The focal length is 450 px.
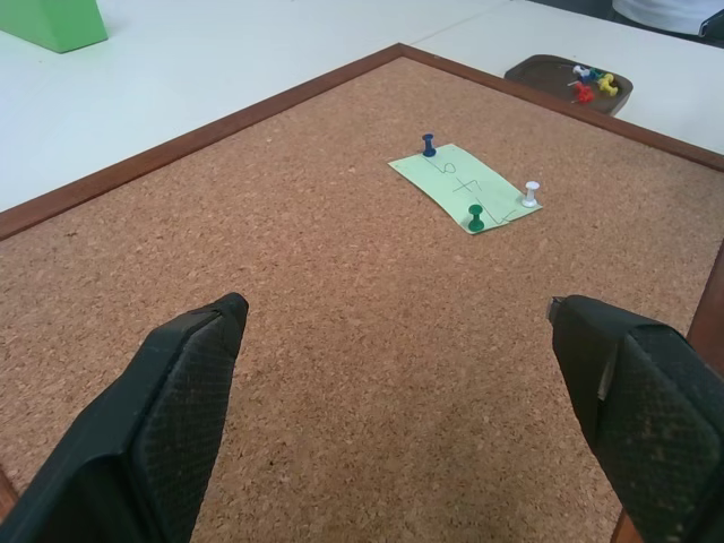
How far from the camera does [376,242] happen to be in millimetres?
211

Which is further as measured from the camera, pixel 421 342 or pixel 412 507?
pixel 421 342

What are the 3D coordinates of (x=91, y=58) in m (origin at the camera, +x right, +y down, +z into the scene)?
(-0.216, -0.174, 0.350)

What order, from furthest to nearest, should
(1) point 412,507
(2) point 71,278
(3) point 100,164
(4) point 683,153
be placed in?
1. (4) point 683,153
2. (3) point 100,164
3. (2) point 71,278
4. (1) point 412,507

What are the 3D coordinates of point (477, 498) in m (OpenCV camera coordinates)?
(0.036, 0.068, 0.135)

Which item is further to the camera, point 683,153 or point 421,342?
point 683,153

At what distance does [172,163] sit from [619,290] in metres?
0.238

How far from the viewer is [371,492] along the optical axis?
0.441 ft

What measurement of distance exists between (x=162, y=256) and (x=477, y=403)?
147 mm

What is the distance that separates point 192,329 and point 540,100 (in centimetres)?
32.4

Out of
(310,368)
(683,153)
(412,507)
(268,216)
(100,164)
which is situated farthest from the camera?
(683,153)

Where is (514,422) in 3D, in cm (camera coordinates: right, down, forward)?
(5.3, 5.1, 15.3)

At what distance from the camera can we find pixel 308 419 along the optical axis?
0.490 feet

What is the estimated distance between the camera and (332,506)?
5.17 inches

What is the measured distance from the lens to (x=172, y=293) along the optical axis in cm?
18.3

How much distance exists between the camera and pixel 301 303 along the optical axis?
0.184m

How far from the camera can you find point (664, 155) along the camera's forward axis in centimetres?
28.3

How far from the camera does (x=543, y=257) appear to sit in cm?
21.0

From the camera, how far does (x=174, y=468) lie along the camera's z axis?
0.215 feet

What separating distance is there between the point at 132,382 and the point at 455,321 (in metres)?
0.137

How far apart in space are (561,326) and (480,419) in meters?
0.069

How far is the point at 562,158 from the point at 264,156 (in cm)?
18.2

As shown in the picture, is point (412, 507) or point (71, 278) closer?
point (412, 507)
